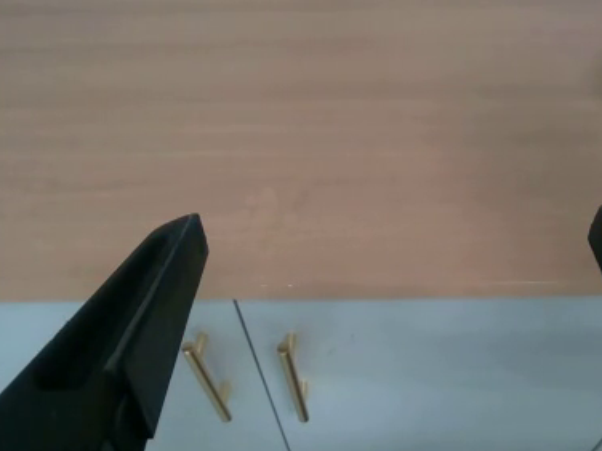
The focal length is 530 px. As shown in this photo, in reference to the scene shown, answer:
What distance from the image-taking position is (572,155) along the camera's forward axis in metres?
0.458

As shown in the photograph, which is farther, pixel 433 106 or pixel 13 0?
pixel 13 0

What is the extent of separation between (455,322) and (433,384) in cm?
14.1

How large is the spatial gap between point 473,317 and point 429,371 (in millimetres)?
120

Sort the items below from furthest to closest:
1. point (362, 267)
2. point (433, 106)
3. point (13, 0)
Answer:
point (13, 0) → point (433, 106) → point (362, 267)

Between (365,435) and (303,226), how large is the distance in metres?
0.388

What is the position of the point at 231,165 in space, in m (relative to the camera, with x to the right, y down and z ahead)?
(-0.061, -0.055, 0.487)

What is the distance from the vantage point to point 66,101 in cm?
59.3

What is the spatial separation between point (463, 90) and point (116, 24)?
467 millimetres

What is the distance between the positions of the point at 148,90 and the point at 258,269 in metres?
0.302

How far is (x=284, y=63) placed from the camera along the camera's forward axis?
0.615 meters

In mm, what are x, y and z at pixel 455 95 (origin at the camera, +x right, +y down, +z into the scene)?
(168, -140, 545)

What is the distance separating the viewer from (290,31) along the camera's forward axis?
0.674 m

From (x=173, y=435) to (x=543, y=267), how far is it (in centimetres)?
57.6

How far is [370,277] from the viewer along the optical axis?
37.9cm

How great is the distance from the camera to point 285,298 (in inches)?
15.19

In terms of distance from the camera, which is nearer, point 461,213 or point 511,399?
point 461,213

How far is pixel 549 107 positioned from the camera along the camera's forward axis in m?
0.517

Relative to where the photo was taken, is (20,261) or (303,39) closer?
(20,261)

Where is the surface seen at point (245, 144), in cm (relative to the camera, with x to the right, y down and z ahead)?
(-5.0, -7.7, 50.9)

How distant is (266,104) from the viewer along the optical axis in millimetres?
557

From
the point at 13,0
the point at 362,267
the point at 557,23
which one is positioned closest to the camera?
the point at 362,267

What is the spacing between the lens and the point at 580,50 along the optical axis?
1.971 ft
